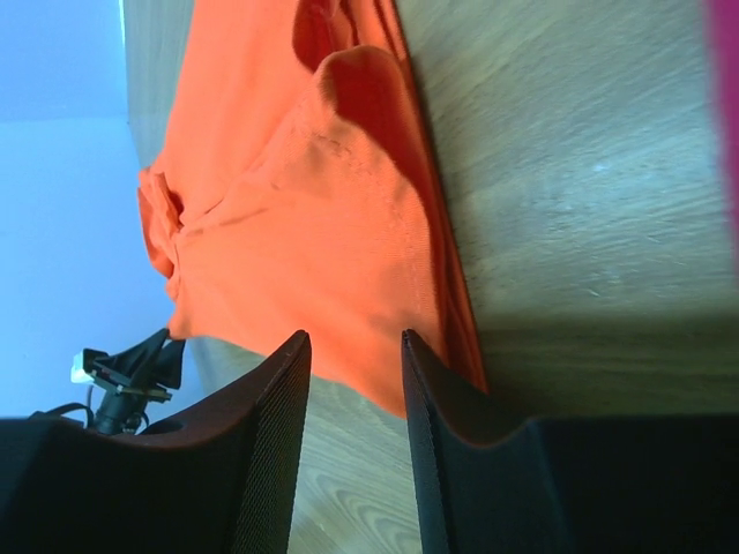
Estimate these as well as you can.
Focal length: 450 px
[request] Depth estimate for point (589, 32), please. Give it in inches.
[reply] 3.1in
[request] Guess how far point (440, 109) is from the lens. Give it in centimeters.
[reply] 11.5cm
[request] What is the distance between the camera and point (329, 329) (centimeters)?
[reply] 19.5cm
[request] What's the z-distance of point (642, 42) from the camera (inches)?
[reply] 2.8in
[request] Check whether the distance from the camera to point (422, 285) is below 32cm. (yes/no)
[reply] Yes
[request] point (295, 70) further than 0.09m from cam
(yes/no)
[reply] Yes
